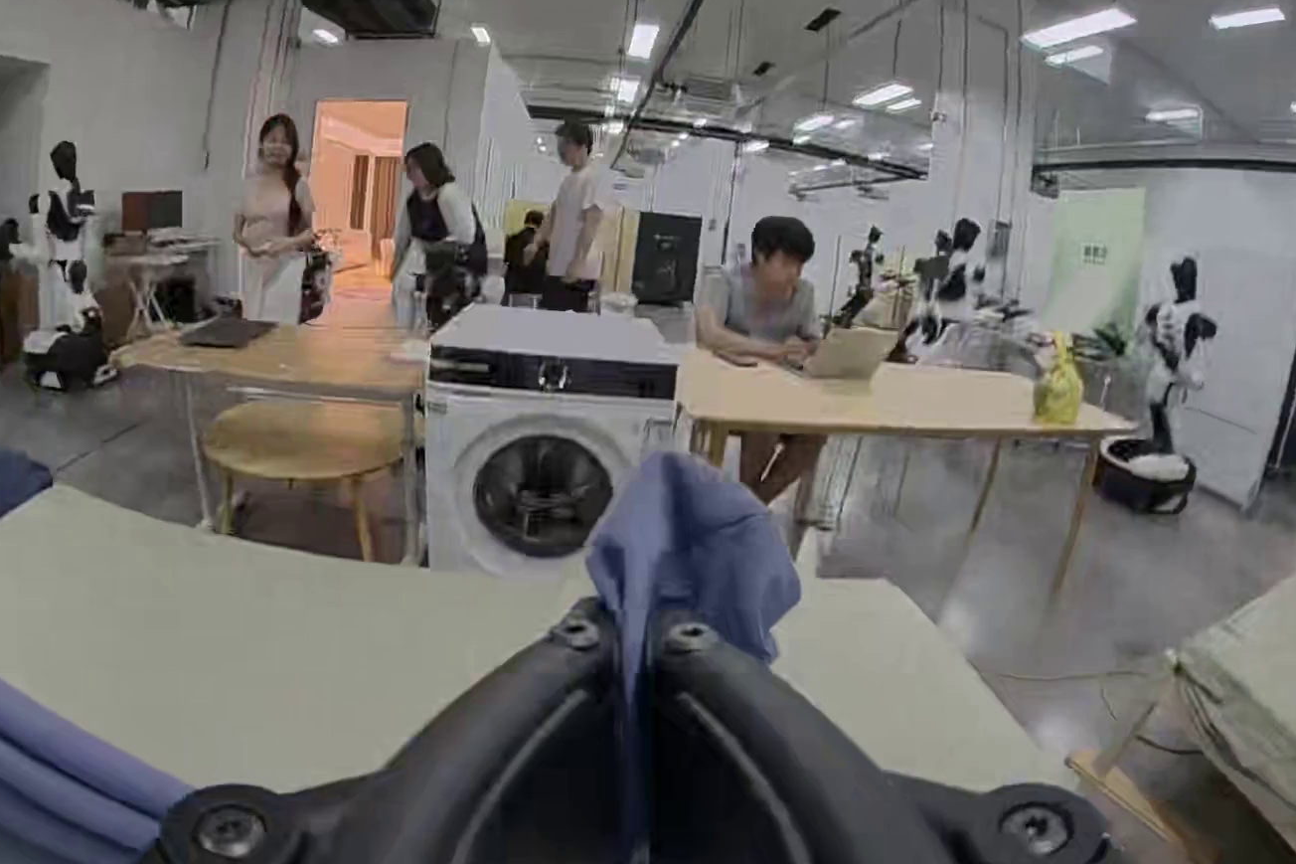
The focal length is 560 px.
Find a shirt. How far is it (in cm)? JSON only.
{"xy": [731, 293], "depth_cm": 210.0}
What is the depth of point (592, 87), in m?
8.14
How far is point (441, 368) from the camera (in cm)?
123.3
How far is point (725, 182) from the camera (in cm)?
781.2
